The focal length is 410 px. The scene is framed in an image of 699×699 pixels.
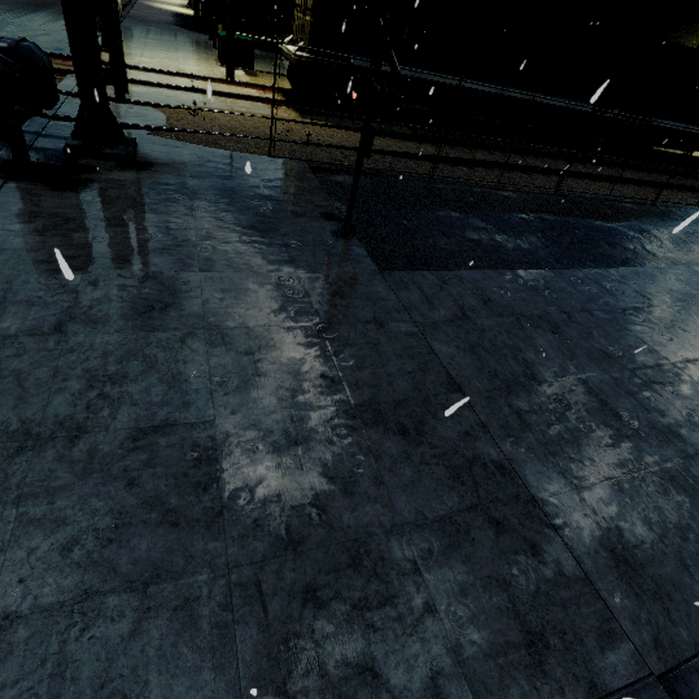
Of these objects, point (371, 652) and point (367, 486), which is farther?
point (367, 486)

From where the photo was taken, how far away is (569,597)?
9.53ft

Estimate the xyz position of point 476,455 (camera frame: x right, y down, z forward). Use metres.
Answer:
(1.15, 0.96, 3.75)

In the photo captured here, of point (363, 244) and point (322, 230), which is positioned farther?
point (363, 244)

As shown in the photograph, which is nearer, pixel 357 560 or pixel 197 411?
pixel 357 560

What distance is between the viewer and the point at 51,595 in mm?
2336

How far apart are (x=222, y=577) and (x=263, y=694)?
0.66 m

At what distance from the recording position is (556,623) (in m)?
2.75

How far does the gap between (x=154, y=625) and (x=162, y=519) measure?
644 mm

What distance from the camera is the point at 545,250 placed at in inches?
358

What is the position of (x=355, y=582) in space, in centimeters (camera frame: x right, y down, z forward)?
(4, 154, 271)

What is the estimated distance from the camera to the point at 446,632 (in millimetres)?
2581

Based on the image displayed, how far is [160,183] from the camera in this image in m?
7.03

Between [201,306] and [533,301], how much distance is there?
15.6 ft

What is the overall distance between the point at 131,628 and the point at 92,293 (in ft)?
11.3

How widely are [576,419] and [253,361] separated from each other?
3428mm

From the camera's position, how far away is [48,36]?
641 inches

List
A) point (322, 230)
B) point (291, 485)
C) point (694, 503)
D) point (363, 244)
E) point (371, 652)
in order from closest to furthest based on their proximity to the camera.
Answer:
point (371, 652)
point (291, 485)
point (694, 503)
point (322, 230)
point (363, 244)

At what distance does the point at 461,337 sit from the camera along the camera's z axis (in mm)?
5163

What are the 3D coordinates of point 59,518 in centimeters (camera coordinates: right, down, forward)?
(-188, 109, 266)

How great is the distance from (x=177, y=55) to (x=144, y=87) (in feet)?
23.1

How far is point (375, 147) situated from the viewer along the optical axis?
455 inches

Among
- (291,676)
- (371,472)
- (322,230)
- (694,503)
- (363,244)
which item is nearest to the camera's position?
(291,676)
